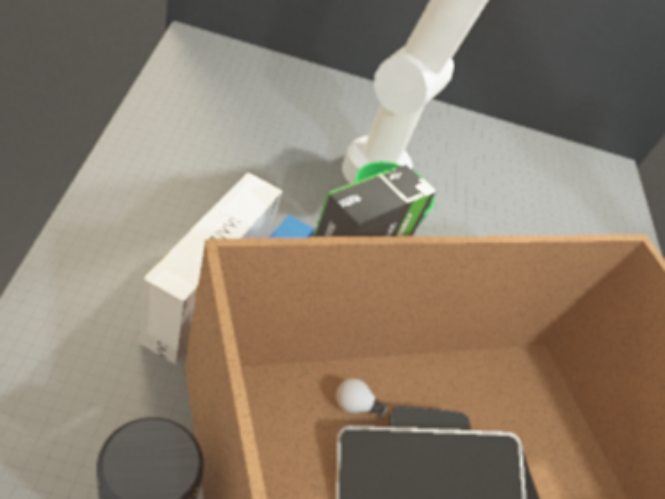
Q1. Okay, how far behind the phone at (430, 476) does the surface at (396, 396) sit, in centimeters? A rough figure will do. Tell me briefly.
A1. The gap is 9 cm.

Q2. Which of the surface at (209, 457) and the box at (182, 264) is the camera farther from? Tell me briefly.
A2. Looks like the box at (182, 264).

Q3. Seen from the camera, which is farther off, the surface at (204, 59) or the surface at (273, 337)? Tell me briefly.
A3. The surface at (204, 59) is deeper.

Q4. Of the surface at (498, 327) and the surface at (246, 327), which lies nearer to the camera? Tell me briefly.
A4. I'd say the surface at (246, 327).

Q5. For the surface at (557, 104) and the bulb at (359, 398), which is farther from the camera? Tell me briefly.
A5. The surface at (557, 104) is the more distant one.

